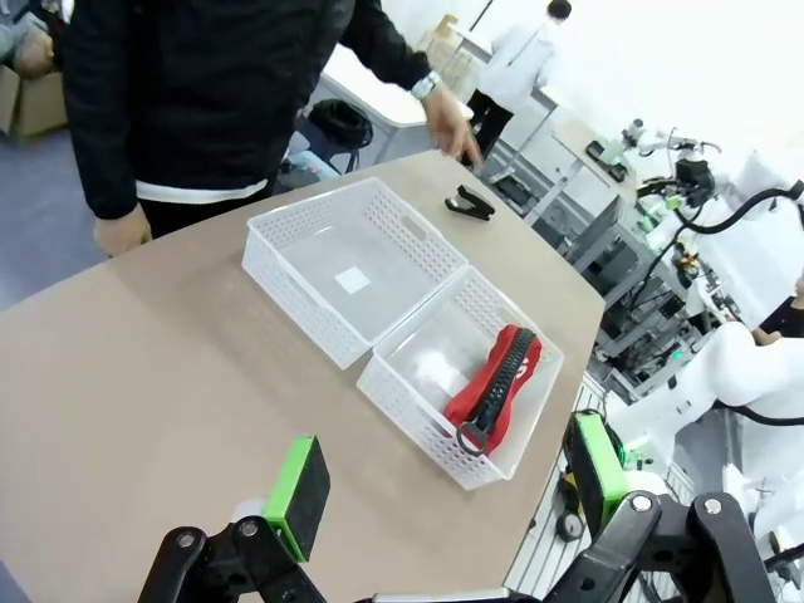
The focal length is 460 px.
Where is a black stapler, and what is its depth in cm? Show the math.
Location: (470, 202)
Edge pixels: (455, 197), (490, 216)
Apparent span = sqrt((490 - 455)**2 + (216 - 197)**2) = 40 px
Actual span ~ 9.2 cm
Depth = focal length * actual span / apparent span = 460 * 9.2 / 40 = 105.8 cm
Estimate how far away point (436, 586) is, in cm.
42.8
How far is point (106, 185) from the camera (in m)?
0.469
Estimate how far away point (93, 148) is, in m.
0.432
